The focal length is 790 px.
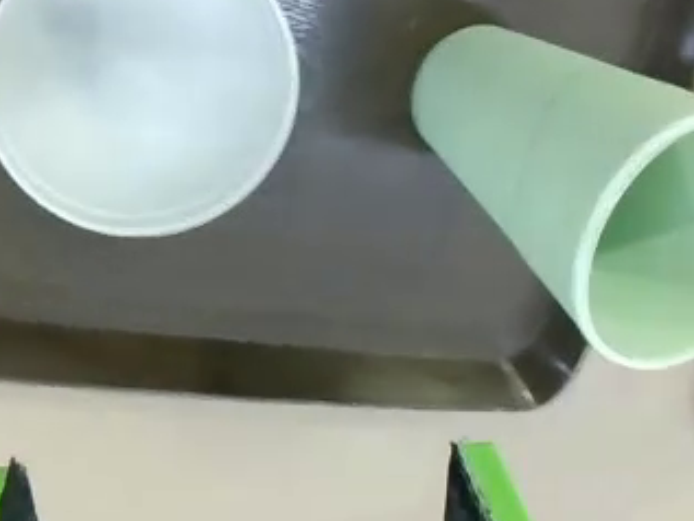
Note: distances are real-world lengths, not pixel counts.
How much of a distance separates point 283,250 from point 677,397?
0.32 m

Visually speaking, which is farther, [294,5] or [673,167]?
[294,5]

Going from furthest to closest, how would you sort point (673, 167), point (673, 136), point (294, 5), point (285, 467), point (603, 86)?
point (285, 467)
point (294, 5)
point (673, 167)
point (603, 86)
point (673, 136)

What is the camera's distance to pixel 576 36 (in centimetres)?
36.8

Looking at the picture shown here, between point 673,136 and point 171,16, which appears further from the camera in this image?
point 171,16

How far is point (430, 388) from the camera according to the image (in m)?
0.43

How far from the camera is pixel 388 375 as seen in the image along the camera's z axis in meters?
0.42

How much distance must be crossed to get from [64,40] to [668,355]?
0.829 ft

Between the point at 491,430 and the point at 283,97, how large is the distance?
27.9 cm

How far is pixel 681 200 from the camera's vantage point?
0.928 feet

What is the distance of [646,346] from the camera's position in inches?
9.89

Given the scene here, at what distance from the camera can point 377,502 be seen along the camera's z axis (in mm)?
487

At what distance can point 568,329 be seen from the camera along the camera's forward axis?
44.2 centimetres

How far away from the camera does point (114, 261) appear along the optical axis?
14.03 inches

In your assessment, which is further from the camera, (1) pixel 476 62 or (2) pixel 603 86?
(1) pixel 476 62

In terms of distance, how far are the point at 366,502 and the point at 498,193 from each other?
27.7cm

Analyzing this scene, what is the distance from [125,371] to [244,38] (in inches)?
6.58

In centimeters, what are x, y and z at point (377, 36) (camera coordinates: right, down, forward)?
(1.4, -9.9, 34.1)

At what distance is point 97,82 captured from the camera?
30.5 centimetres

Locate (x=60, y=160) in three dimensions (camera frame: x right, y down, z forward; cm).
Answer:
(-11.1, -3.9, 29.2)

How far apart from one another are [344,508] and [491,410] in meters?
0.12

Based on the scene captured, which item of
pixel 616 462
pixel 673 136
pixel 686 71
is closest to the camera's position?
pixel 673 136

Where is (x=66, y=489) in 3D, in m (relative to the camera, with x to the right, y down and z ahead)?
(-0.157, 0.130, 0.417)
